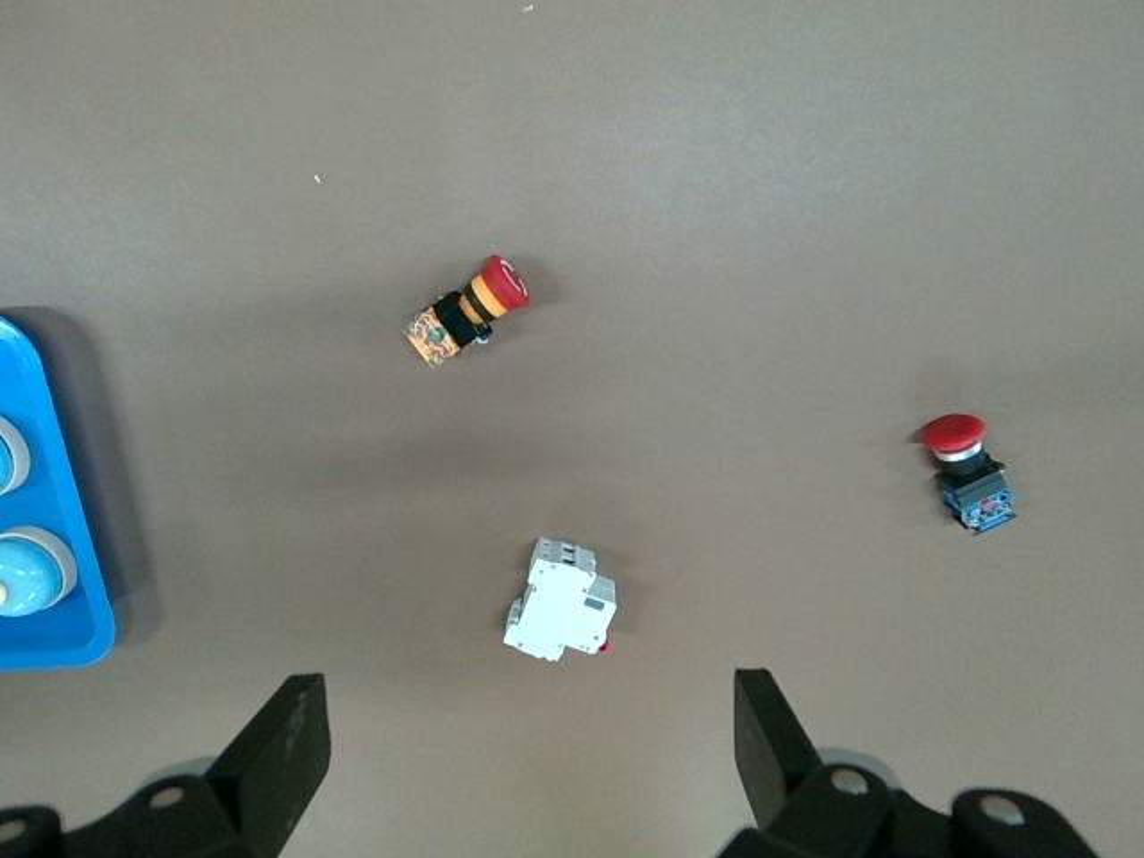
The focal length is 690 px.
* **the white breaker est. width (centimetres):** 6.4
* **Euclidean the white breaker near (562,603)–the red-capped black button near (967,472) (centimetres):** 28.8
